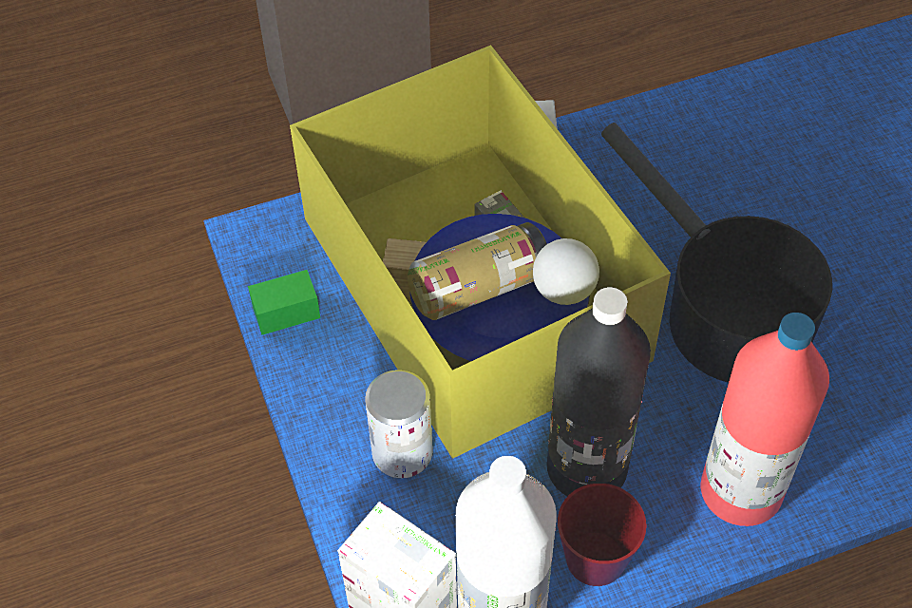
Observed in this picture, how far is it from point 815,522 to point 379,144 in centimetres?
66.2

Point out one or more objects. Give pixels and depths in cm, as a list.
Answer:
- can (399,423): 138.7 cm
- block (284,302): 156.9 cm

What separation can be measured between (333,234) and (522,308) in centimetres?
23.4

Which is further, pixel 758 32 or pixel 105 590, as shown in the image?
pixel 758 32

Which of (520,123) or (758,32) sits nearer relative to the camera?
(520,123)

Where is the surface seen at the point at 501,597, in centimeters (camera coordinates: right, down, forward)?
(4.1, 26.5, 124.3)

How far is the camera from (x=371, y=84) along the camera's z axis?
9.667 feet

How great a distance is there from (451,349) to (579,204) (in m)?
0.228

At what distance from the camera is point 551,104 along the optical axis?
5.661 ft

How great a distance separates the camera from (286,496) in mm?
2498

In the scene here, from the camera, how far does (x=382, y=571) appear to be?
1247 millimetres

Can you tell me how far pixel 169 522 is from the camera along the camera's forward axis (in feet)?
8.107

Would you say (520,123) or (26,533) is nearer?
(520,123)

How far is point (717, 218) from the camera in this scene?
1.684 meters

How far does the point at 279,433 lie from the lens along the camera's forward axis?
151.9 centimetres

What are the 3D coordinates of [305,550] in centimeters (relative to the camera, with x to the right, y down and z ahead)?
(-26.6, 43.6, 243.6)

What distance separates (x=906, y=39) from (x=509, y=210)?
2.095ft

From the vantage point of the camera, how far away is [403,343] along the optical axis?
1.486 m
